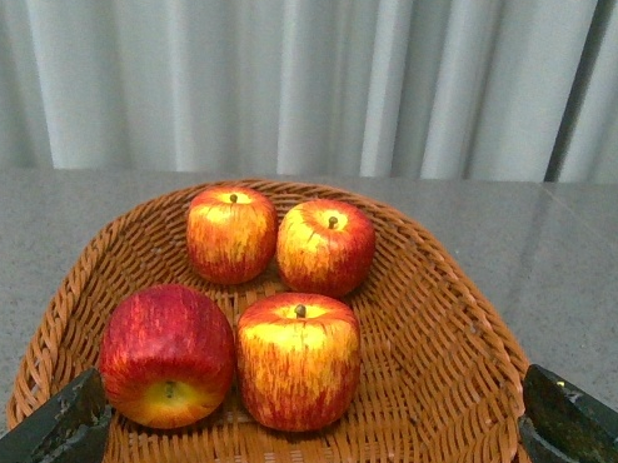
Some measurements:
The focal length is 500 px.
the red apple @ (230, 233) lateral side relative to the gripper: left
the red apple @ (230, 233) forward distance from tips along the gripper's pointing direction (meters): 0.244
